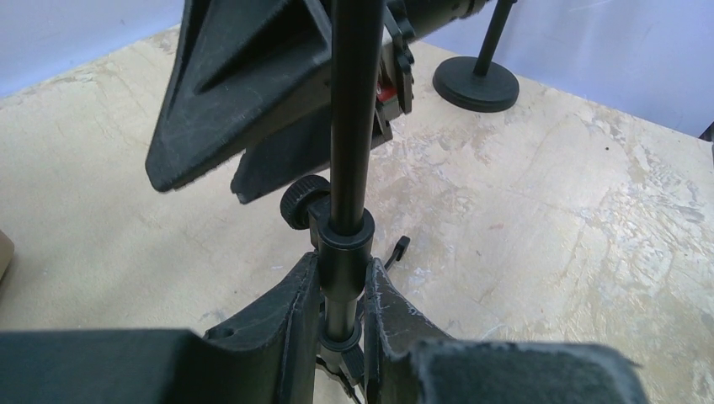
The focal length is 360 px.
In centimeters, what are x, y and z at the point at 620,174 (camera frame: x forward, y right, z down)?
(38.5, 27.8, -3.3)

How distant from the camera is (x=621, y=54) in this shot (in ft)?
1.484

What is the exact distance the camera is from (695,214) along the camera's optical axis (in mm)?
357

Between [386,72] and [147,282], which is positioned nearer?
[386,72]

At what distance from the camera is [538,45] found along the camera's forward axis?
49.1 cm

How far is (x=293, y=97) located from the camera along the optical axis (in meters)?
0.107

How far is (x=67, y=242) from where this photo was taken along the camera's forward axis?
27.9 centimetres

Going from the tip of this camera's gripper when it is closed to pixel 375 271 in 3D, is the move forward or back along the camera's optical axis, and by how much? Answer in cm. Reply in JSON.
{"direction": "back", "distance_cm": 2.8}

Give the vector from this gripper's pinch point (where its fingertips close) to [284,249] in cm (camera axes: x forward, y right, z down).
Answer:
(14.4, -5.5, 1.2)

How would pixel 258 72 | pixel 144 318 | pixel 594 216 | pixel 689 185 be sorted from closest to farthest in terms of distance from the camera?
1. pixel 258 72
2. pixel 144 318
3. pixel 594 216
4. pixel 689 185

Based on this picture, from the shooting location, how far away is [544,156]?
0.394 metres

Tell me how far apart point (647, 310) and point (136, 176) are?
0.449 metres

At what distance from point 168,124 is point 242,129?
0.029 metres

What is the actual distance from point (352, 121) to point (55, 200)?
1.113 feet

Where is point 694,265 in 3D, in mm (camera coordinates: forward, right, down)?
(315, 292, 53)

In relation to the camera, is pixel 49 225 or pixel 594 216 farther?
pixel 594 216

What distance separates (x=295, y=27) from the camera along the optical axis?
0.107 meters

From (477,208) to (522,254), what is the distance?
0.057 meters

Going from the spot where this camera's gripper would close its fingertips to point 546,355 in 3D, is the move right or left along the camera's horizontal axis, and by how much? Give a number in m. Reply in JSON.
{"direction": "right", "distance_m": 0.025}

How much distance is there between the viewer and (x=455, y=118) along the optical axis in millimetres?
426

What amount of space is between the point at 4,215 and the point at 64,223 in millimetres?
48

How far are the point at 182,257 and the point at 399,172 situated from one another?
0.682 ft

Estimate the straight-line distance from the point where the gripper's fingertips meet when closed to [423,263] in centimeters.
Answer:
15.9

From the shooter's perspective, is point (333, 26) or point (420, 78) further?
point (420, 78)

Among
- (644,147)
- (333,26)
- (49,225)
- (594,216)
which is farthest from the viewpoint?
(644,147)

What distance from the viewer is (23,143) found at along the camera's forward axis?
34.4cm

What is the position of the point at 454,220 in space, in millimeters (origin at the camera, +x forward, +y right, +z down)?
(326, 82, 14)
